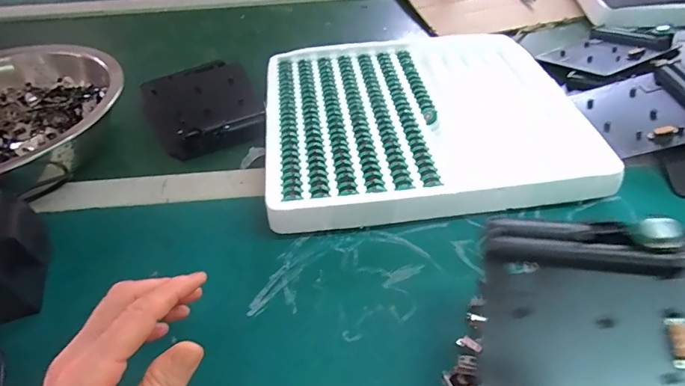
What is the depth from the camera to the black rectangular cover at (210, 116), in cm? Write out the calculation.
Edge pixels: (154, 132), (261, 99)
Real size parallel to the image plane ≈ 13.4 cm
Size in the image = √((261 - 154)² + (132 - 99)²) = 112 px
Focal length ≈ 420 px
Depth = focal length · real size / size in the image = 420 · 13.4 / 112 = 50.2 cm
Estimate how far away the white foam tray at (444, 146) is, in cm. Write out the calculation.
Edge pixels: (265, 197), (624, 166)
Real size parallel to the image plane ≈ 39.4 cm
Size in the image = √((624 - 265)² + (197 - 166)²) = 360 px
Depth = focal length · real size / size in the image = 420 · 39.4 / 360 = 46.0 cm
